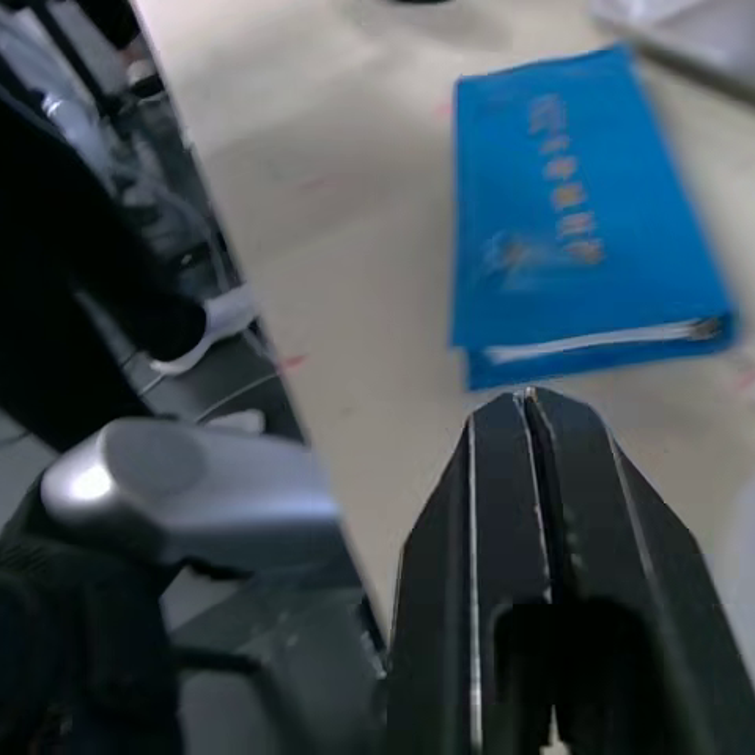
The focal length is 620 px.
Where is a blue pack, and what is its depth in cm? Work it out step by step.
Position in the image: (585, 271)
Edges: (459, 231), (684, 197)
Apparent size = sqrt((684 - 459)^2 + (231 - 197)^2) = 228 px
Physical size ≈ 7.6 cm
Depth = focal length * physical size / apparent size = 620 * 7.6 / 228 = 20.7 cm
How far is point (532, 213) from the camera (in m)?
0.212
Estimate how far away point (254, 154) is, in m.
0.326
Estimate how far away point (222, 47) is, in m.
0.433
